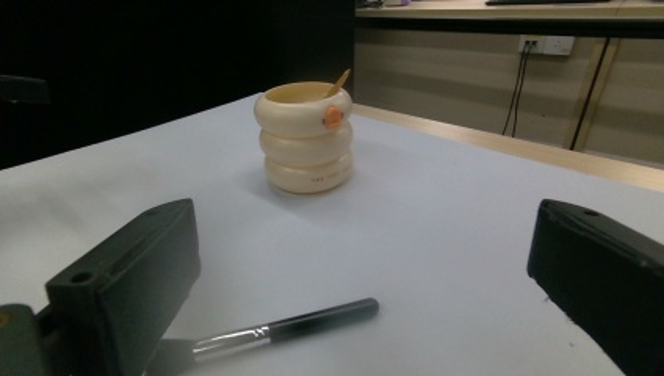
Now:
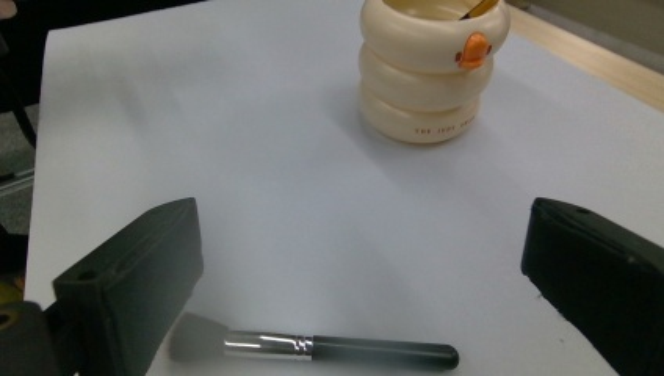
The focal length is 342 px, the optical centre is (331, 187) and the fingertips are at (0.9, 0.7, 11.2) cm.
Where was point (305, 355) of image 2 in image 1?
[264, 338]
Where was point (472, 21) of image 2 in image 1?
[326, 100]
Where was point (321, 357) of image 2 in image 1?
[278, 338]
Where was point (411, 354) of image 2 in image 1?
[344, 312]
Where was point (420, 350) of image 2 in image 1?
[348, 307]
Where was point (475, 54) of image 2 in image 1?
[334, 118]
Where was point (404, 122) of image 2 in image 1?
[303, 177]
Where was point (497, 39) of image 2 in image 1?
[346, 109]
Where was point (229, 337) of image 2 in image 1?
[197, 347]
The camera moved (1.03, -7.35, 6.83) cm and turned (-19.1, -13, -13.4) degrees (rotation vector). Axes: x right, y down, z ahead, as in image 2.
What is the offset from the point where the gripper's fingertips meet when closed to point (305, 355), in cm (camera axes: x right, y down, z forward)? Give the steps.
Match in image 1: (264, 338)
Lens distortion: small
With the camera's turn undone = (264, 338) rotated by (19.1, 13, 13.4) degrees = (327, 205)
Shift in y = 205 - 355 = -150 px
Pixels from centre = 205 - 187 = 18 px
Depth = (focal length * move down - pixels from centre * move ahead) / shift = (342 * (-7.35) - 18 * 6.83) / (-150) = (-2513.7 - 122.94) / (-150) = -2636.64 / (-150) = 17.6 cm
Right of the camera = (x - centre x) * depth / focal length = (305 - 331) * 17.6 / 342 = -1.3 cm
Down from the camera = (y - centre y) * depth / focal length = (355 - 187) * 17.6 / 342 = 8.6 cm
Offset = (right, down, depth) - fingertips = (-1.3, 8.6, 17.6) - (0.9, 0.7, 11.2) = (-2.2, 7.9, 6.4) cm
Between the fingers? no
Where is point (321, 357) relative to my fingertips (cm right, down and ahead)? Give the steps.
Match in image 1: (278, 338)
Lens distortion: small
With the camera's turn undone = (278, 338) rotated by (19.1, 13, 13.4) degrees = (339, 209)
Shift in y = 209 - 357 = -148 px
Pixels from centre = 209 - 187 = 22 px
Depth = (focal length * move down - pixels from centre * move ahead) / shift = (342 * (-7.35) - 22 * 6.83) / (-148) = (-2513.7 - 150.26) / (-148) = -2663.96 / (-148) = 18.0 cm
Right of the camera ~ -0.5 cm
Down from the camera ~ 9.1 cm
Offset = (right, down, depth) - fingertips = (-0.5, 9.1, 18.0) - (0.9, 0.7, 11.2) = (-1.4, 8.4, 6.8) cm
Between the fingers? no
